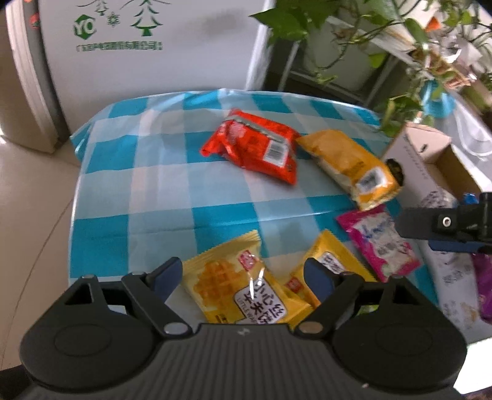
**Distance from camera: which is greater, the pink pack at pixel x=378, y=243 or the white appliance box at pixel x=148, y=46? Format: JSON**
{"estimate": "white appliance box"}

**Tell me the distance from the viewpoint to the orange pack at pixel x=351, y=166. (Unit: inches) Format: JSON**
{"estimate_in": 8.3}

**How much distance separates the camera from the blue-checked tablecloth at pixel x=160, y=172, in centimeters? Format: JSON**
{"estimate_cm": 21.3}

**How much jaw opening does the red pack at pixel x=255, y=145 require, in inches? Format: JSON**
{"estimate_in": 3.5}

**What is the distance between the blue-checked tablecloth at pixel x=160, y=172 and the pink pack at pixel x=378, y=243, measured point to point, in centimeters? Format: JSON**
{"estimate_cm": 22.3}

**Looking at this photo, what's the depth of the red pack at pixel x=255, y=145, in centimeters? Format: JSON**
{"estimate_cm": 21.9}

